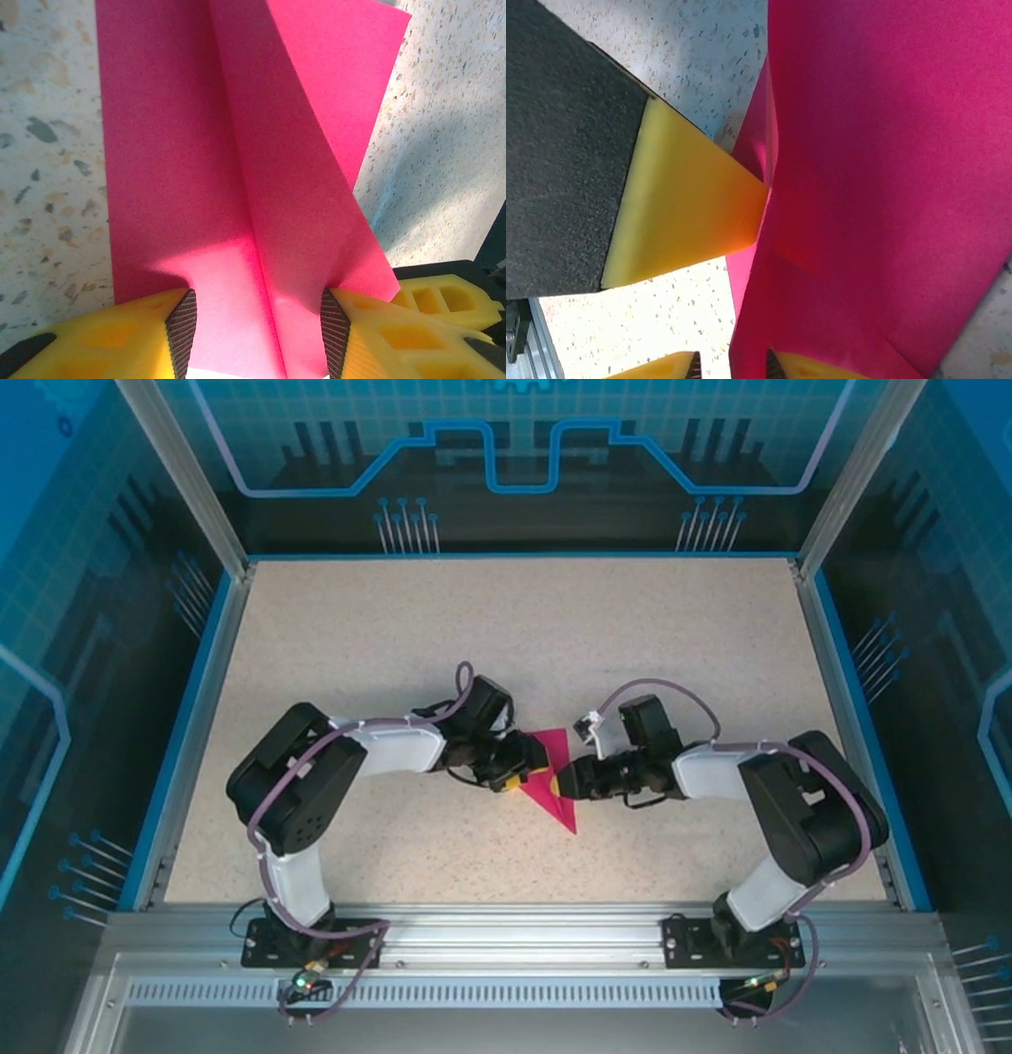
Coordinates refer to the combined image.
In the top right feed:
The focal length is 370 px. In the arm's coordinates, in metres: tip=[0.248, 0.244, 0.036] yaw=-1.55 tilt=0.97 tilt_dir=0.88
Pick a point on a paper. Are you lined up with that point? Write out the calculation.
Paper: at (898, 190)
Going straight down, the gripper lands at: (801, 353)
Gap right in the image ≈ 0.032 m
Gap up in the image ≈ 0.043 m
Image right, in the arm's axes = (cos(yaw), sin(yaw)) = (cos(-1.55), sin(-1.55)) = (0.021, -1.000)
Image up, in the arm's axes = (-sin(yaw), cos(yaw)) = (1.000, 0.021)
Move = gap right × image right + gap up × image up = 0.032 × (0.021, -1.000) + 0.043 × (1.000, 0.021) = (0.044, -0.031) m
Goal = tip + move = (0.248, 0.244) + (0.044, -0.031) = (0.292, 0.213) m
Length of the move = √(0.044² + (-0.031)²) = 0.054 m
Lined up (within 0.02 m)? 0.054 ≥ 0.02, so no
